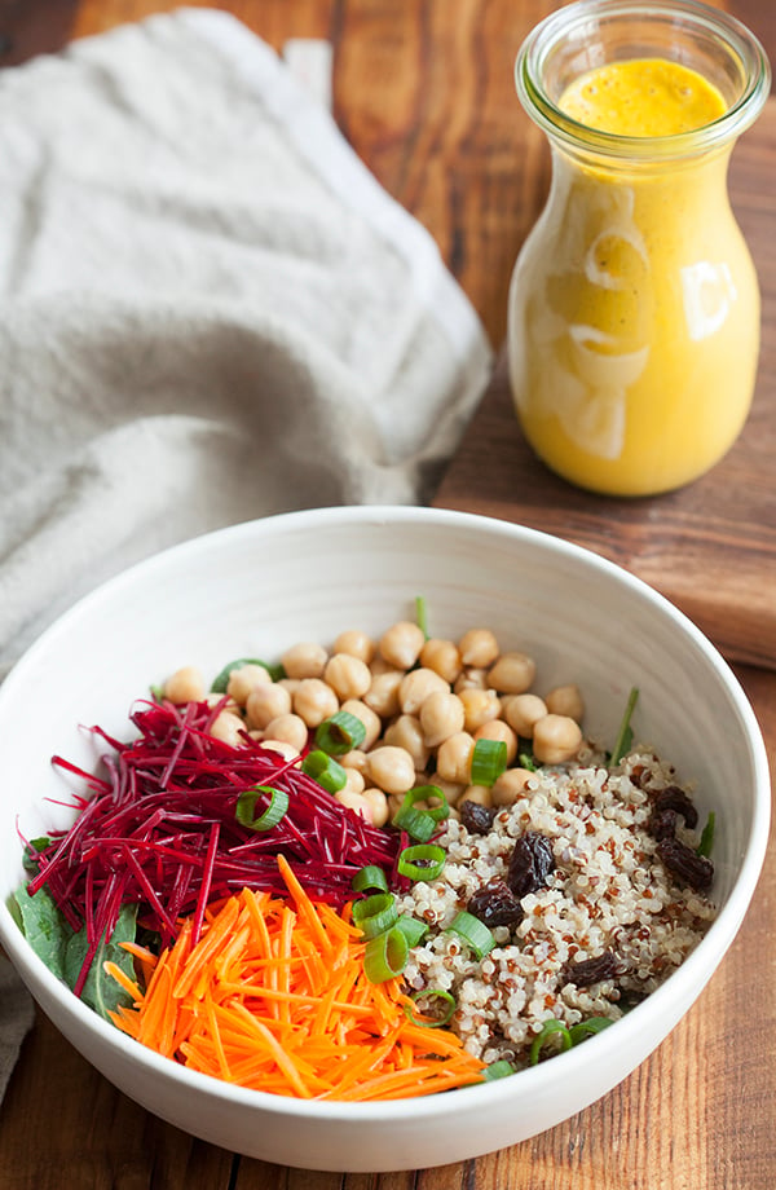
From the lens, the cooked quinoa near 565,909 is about 44.1 centimetres away.
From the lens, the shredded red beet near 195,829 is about 46.8 centimetres away.
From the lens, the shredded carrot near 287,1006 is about 42.9 centimetres away.
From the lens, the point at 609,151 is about 47.0 centimetres away.
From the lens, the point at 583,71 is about 50.5 centimetres away.
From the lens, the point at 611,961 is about 43.4 centimetres away.
